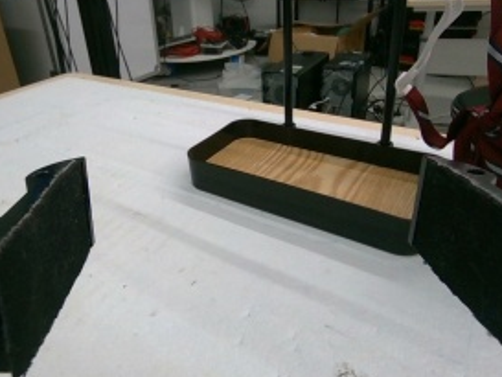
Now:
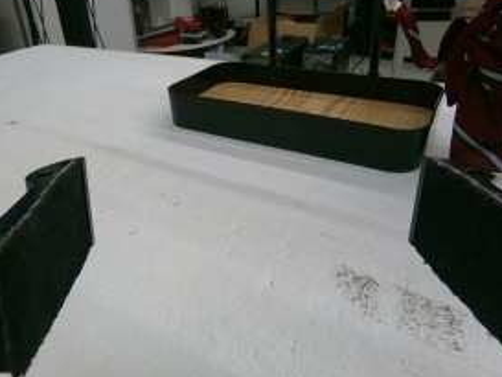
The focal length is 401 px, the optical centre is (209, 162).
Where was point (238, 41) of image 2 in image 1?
[258, 51]
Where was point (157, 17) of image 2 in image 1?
[178, 27]
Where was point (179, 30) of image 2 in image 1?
[200, 40]
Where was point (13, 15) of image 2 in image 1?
[40, 28]
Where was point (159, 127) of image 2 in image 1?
[178, 188]
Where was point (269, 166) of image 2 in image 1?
[281, 241]
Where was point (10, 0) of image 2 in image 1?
[37, 14]
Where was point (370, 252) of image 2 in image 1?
[371, 351]
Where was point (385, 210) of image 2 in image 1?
[388, 301]
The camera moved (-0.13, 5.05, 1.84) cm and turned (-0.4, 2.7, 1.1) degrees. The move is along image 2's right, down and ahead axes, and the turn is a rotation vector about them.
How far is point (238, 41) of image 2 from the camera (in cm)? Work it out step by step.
Match in image 1: (258, 51)
Lens distortion: small
Corrected for the turn = (258, 51) rotated by (0.4, -2.7, -1.1) degrees = (237, 48)
Parallax in y = 48 - 41 = 7 px, too small to triangulate
Depth ≈ 321.5 cm
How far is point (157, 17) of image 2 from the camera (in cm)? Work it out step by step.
Match in image 1: (178, 27)
Lens distortion: small
Corrected for the turn = (178, 27) rotated by (0.4, -2.7, -1.1) degrees = (156, 24)
Parallax in y = 24 - 17 = 7 px, too small to triangulate
Depth ≈ 310.3 cm
